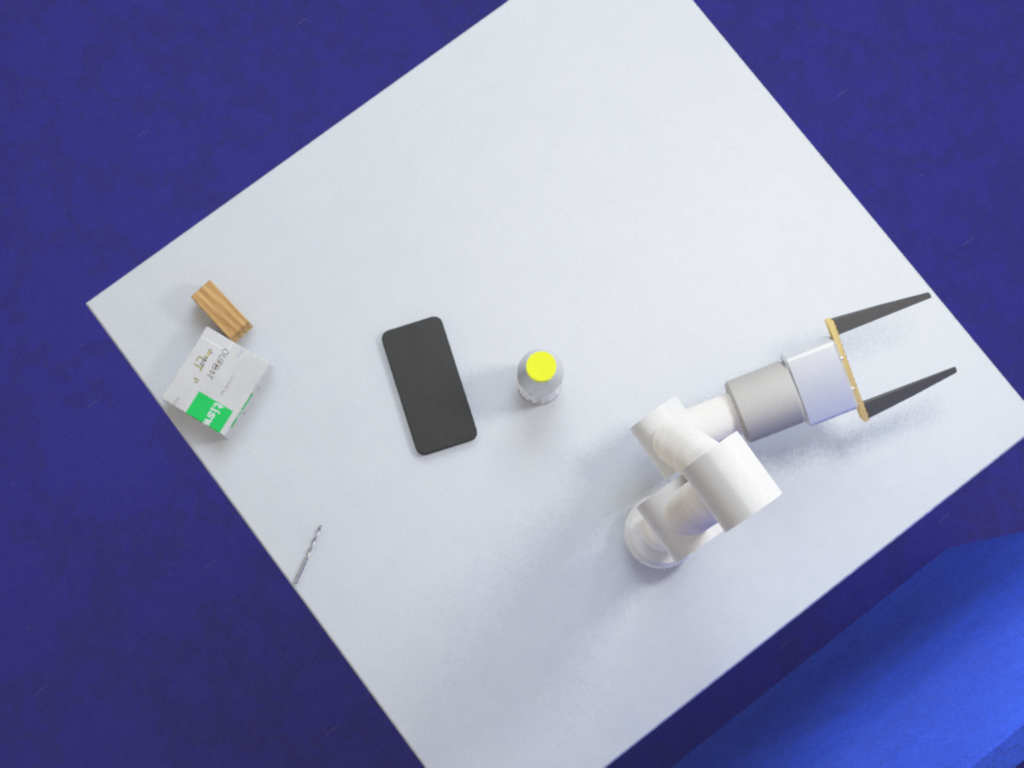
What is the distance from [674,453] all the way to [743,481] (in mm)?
169

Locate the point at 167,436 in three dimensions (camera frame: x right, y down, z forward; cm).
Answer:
(-51.8, 7.9, 228.5)

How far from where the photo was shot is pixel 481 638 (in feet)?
5.20

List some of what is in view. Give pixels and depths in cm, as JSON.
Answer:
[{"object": "bottle", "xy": [540, 377], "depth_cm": 152.4}]

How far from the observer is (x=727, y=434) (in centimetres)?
152.4

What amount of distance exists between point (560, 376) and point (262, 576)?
0.87 m

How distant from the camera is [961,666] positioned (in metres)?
1.49

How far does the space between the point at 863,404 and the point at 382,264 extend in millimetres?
532

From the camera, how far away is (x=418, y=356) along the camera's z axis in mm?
1628

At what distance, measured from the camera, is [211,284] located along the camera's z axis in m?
1.62

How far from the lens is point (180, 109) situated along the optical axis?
237.1cm

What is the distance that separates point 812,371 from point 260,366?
573 millimetres

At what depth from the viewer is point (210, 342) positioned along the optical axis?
1.61 metres

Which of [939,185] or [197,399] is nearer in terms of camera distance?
[197,399]

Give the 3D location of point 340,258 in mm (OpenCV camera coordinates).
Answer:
(-187, -137, 1654)

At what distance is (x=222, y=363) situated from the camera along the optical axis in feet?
5.27
